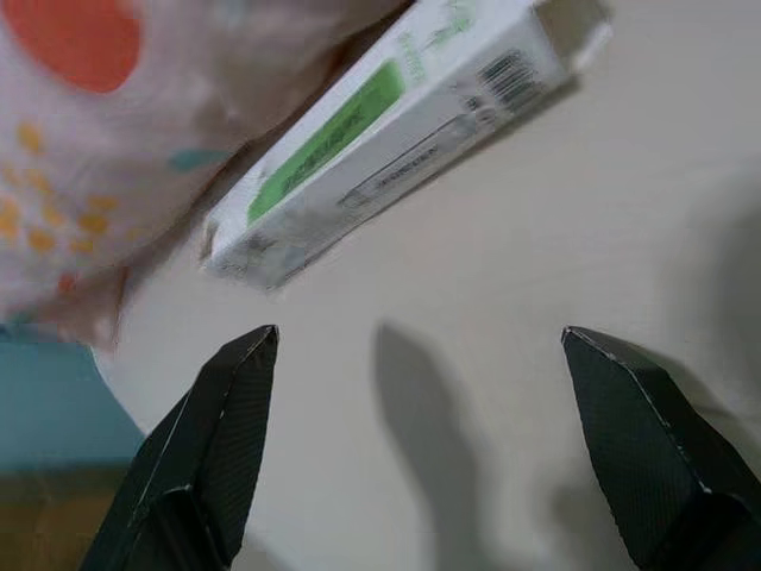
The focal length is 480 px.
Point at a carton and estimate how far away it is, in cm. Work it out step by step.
Pixel: (391, 143)
Opposite edges: (357, 63), (433, 175)
Span in the image = sqrt((433 - 357)^2 + (175 - 63)^2) = 135 px
Physical span: about 4.0 cm
Distance from the camera = focal length * physical span / span in the image = 480 * 4.0 / 135 = 14.2 cm
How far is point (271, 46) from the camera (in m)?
0.152
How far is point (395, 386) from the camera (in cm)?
14.6
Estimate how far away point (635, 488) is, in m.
0.079
